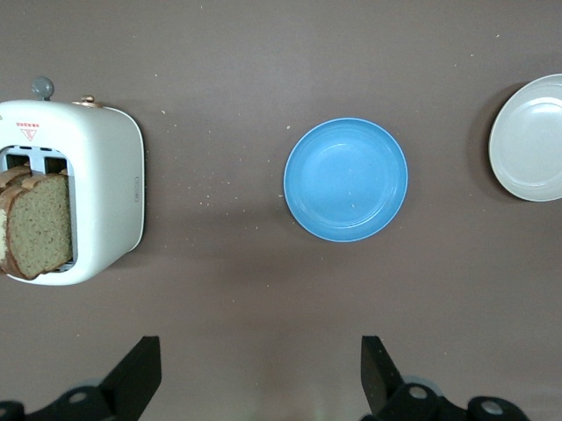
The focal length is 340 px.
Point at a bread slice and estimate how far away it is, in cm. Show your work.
Location: (36, 231)
Opposite edges: (36, 175), (36, 277)
Apparent size = 277 - 175 = 102 px
Actual size ≈ 11.1 cm
Depth = focal length × actual size / apparent size = 340 × 11.1 / 102 = 37.0 cm
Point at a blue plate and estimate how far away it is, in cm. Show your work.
Location: (346, 170)
Opposite edges: (345, 117), (345, 241)
Apparent size = 241 - 117 = 124 px
Actual size ≈ 20.0 cm
Depth = focal length × actual size / apparent size = 340 × 20.0 / 124 = 54.8 cm
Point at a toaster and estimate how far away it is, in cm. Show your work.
Location: (84, 138)
Opposite edges: (70, 103), (74, 284)
Apparent size = √((74 - 70)² + (284 - 103)²) = 181 px
Actual size ≈ 21.9 cm
Depth = focal length × actual size / apparent size = 340 × 21.9 / 181 = 41.1 cm
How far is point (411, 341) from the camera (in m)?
0.636
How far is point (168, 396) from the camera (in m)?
0.649
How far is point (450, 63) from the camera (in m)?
0.528
